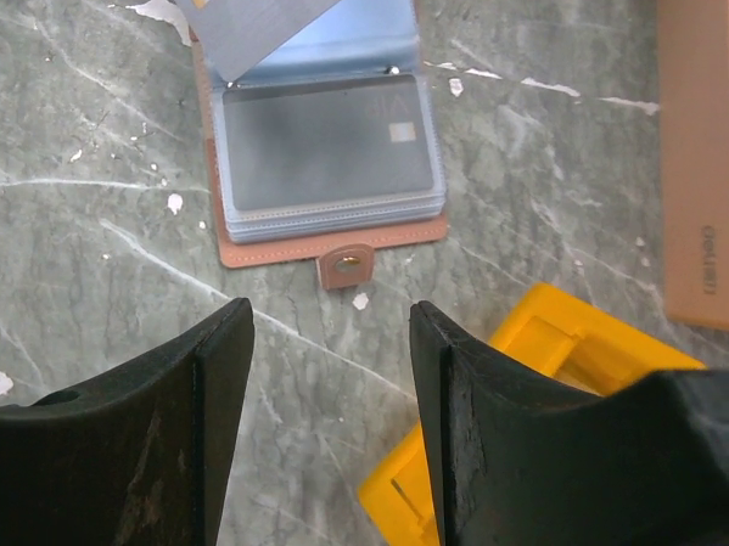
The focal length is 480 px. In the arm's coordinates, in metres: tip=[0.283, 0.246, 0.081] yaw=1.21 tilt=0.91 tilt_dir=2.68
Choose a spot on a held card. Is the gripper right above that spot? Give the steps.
Held card: at (267, 6)
Where the gripper would land: (322, 289)
Error right in the image ≈ -0.021 m
Error up in the image ≈ 0.085 m
Image right, in the arm's axes = (cos(yaw), sin(yaw)) = (cos(1.21), sin(1.21)) = (0.353, 0.936)
Image up, in the arm's axes = (-sin(yaw), cos(yaw)) = (-0.936, 0.353)
Move = error right × image right + error up × image up = -0.021 × (0.353, 0.936) + 0.085 × (-0.936, 0.353) = (-0.087, 0.010) m
Target = tip + move = (0.283, 0.246) + (-0.087, 0.010) = (0.196, 0.256) m
Distance to move = √((-0.087)² + 0.010²) = 0.088 m
Lined up (within 0.02 m)? 0.088 ≥ 0.02, so no
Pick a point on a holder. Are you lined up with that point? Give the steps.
Holder: at (256, 252)
Where the gripper would land: (322, 289)
Error right in the image ≈ -0.030 m
Error up in the image ≈ 0.017 m
Image right, in the arm's axes = (cos(yaw), sin(yaw)) = (cos(1.21), sin(1.21)) = (0.353, 0.936)
Image up, in the arm's axes = (-sin(yaw), cos(yaw)) = (-0.936, 0.353)
Move = error right × image right + error up × image up = -0.030 × (0.353, 0.936) + 0.017 × (-0.936, 0.353) = (-0.027, -0.022) m
Target = tip + move = (0.283, 0.246) + (-0.027, -0.022) = (0.256, 0.224) m
Distance to move = √((-0.027)² + (-0.022)²) = 0.035 m
Lined up (within 0.02 m)? 0.035 ≥ 0.02, so no
